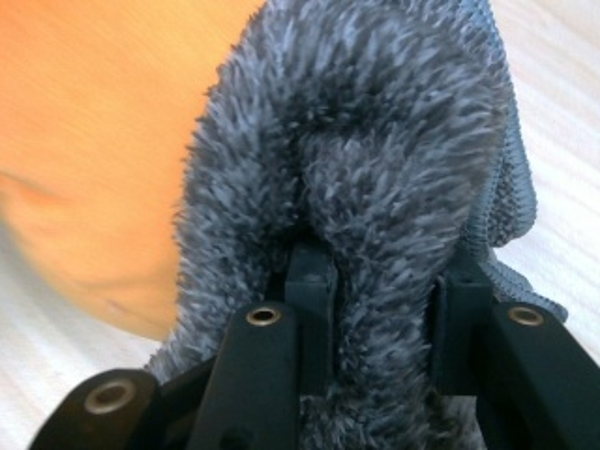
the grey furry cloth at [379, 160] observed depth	7.4 cm
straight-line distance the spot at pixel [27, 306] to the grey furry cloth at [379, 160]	17.3 cm
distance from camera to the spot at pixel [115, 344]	17.2 cm
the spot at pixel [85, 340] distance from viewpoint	17.3 cm
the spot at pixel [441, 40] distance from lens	7.0 cm
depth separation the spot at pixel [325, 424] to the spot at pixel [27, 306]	9.4 cm
